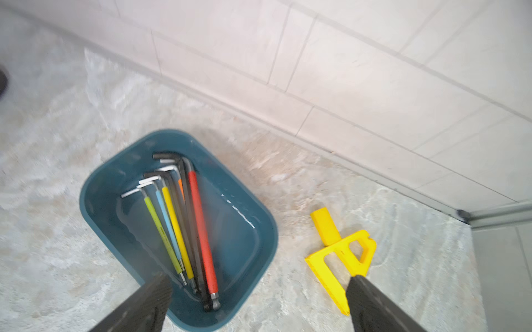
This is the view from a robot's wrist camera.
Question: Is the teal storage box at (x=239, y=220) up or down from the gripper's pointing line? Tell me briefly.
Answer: Move the gripper down.

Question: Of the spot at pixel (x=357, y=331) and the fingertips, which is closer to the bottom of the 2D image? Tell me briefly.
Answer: The spot at pixel (x=357, y=331) is nearer the bottom of the 2D image than the fingertips.

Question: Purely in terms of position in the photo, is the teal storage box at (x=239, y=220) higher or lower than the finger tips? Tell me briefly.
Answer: In the photo, the teal storage box at (x=239, y=220) appears higher than the finger tips.

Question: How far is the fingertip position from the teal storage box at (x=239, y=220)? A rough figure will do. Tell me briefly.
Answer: I estimate 9 inches.

